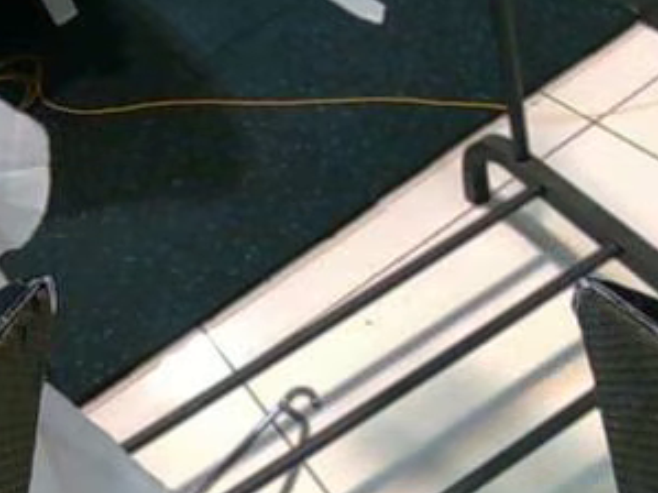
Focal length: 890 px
Seen from the camera, point (265, 410) lies at a depth of 103 cm.
From the viewpoint of this photo, point (546, 84) is 127 cm away.
Point (436, 221) lies at roughly 116 cm from the camera.
The camera depth at point (247, 293) is 114 cm.
Comparing point (335, 399) and point (190, 265), the more distant object is point (190, 265).
